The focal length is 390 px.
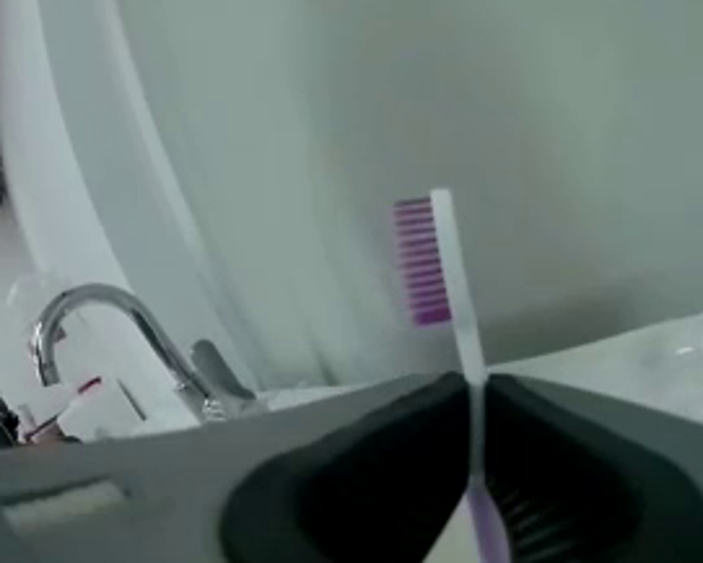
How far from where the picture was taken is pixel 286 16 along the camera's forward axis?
1.321ft

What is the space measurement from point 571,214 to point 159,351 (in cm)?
46.9

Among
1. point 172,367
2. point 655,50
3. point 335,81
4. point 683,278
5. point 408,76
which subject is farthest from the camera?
point 172,367

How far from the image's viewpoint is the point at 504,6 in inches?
9.69

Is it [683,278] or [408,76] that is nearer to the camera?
[683,278]

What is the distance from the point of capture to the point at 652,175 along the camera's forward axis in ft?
0.766

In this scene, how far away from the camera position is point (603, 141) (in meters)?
0.247

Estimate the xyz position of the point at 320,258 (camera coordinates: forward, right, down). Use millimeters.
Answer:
(543, -42, -30)

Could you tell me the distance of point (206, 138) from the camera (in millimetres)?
619

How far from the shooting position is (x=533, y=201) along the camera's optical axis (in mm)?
311

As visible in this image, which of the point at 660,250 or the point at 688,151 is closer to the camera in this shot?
the point at 688,151

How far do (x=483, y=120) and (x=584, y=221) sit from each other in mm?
127

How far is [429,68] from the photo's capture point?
1.039 ft

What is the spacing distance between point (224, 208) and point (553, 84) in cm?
55.3

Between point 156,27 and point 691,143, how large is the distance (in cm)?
80.9

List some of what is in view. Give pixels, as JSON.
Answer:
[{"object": "white toothbrush", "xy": [457, 315]}]

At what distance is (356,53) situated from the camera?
14.21 inches

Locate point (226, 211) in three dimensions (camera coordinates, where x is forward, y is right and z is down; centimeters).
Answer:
(66.0, -20.6, -10.8)
